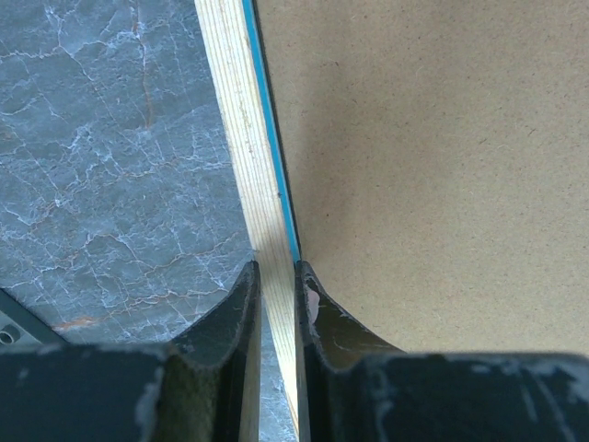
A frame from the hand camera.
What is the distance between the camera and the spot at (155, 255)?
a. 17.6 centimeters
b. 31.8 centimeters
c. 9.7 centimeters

a

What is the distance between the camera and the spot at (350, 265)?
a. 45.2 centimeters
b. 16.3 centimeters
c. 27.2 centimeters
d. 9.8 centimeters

b

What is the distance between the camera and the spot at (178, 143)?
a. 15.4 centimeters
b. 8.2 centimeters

a

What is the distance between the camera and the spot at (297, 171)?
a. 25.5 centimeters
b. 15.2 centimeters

b

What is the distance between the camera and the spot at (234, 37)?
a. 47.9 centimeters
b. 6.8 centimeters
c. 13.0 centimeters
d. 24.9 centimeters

c

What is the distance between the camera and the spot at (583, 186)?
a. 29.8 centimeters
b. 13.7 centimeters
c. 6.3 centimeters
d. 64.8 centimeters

b

